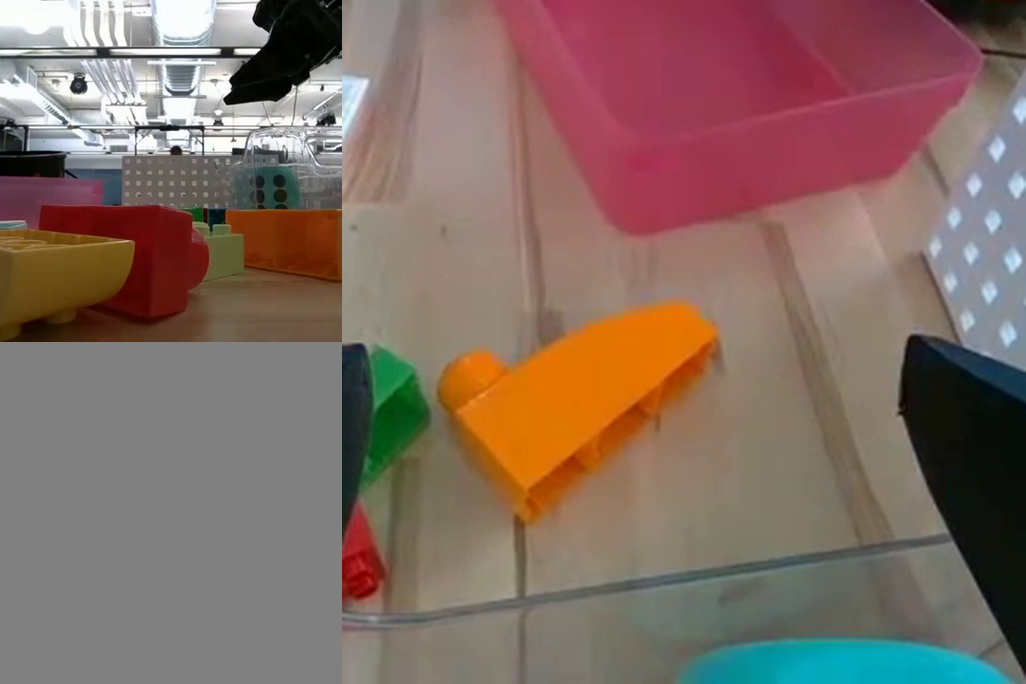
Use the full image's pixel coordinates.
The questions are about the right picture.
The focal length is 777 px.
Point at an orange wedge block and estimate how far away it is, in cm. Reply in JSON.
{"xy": [582, 396], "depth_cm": 27.0}
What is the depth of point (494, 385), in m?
0.269
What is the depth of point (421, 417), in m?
0.283
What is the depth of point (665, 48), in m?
0.452
